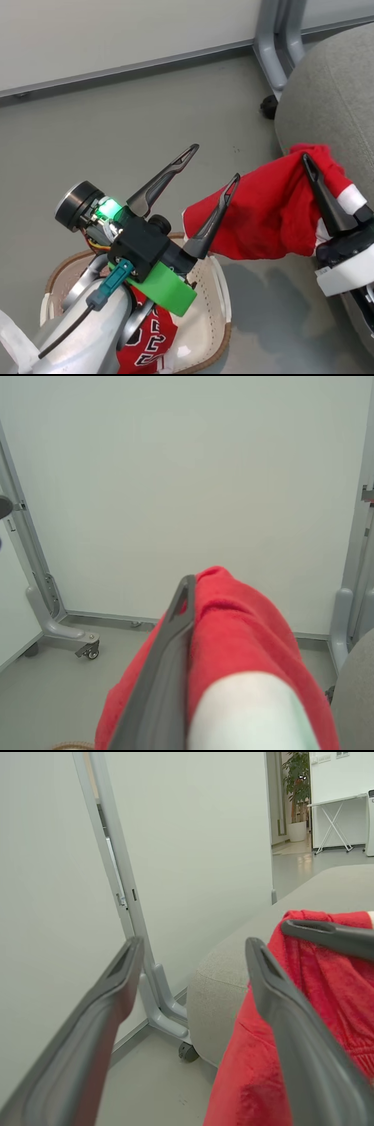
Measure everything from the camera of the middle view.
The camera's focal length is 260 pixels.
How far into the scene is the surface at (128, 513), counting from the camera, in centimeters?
about 71.2 cm
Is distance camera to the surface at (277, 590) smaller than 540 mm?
no
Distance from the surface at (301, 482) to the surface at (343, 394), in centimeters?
about 17.8 cm
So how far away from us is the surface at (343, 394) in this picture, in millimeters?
about 475 mm
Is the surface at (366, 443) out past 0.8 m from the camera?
no
